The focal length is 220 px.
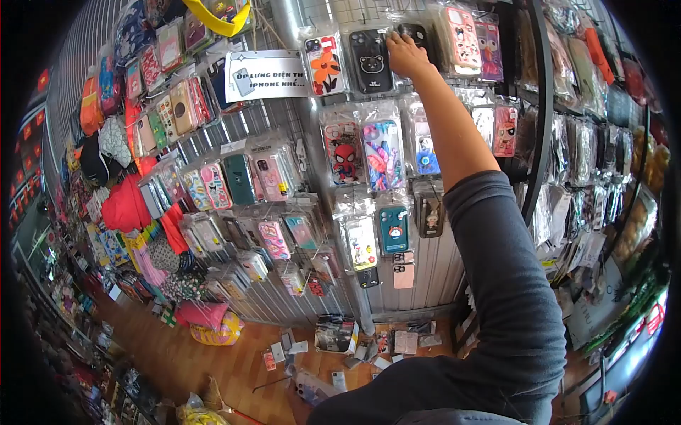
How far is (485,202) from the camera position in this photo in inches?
7.84

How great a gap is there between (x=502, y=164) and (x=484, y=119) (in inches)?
13.98

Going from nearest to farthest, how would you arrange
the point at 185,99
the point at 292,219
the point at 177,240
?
the point at 185,99 < the point at 292,219 < the point at 177,240

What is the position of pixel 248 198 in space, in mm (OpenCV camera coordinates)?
(-294, -52, 627)

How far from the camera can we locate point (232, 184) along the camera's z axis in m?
0.621

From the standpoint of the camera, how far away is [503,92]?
1.474ft

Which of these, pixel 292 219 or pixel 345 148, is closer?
pixel 345 148

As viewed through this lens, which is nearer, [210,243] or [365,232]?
[365,232]

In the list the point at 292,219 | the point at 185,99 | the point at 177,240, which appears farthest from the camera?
the point at 177,240

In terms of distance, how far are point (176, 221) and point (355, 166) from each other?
0.867 meters

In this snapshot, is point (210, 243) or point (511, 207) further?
point (210, 243)

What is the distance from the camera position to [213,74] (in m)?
0.419

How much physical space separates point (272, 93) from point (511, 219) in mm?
562

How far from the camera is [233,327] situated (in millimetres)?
1478

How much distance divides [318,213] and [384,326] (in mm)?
1116

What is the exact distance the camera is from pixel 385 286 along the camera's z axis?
1.119 m

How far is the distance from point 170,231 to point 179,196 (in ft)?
0.759

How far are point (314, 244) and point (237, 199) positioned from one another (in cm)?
30.8

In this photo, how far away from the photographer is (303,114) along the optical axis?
56.2 centimetres

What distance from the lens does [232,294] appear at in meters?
1.100

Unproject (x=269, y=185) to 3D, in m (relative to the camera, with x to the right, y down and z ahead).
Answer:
(-0.216, -0.090, 0.608)

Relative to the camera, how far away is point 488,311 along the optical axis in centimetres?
16.6

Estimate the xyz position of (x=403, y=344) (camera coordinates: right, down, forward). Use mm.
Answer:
(396, 863, 1232)
